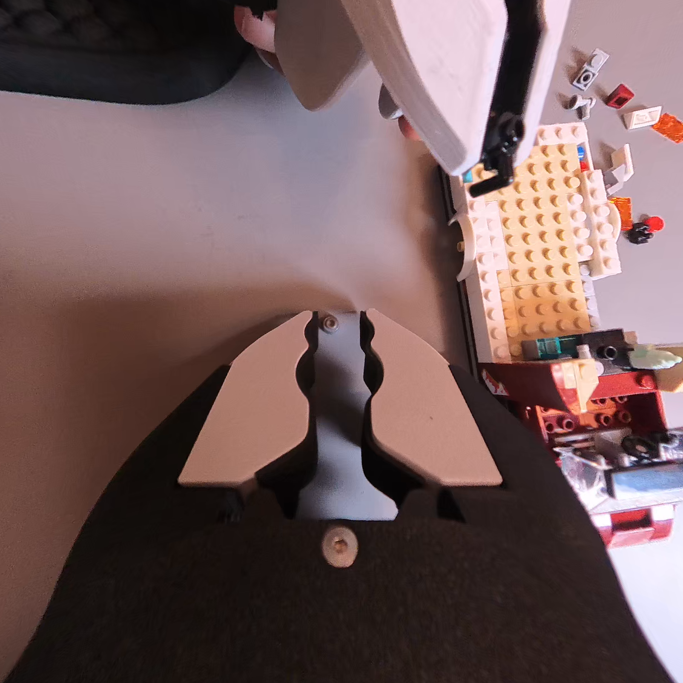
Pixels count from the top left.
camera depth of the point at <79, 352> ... 0.145 m
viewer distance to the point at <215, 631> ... 0.042 m
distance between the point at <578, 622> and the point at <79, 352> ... 0.191 m
